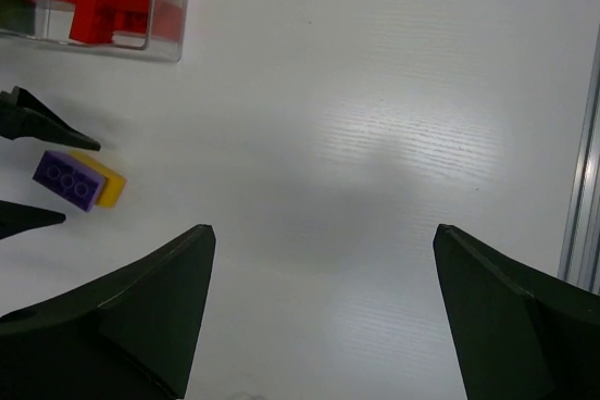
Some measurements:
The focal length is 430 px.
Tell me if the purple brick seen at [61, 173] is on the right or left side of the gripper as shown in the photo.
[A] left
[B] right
A
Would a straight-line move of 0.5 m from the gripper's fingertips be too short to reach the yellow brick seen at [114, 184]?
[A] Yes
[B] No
B
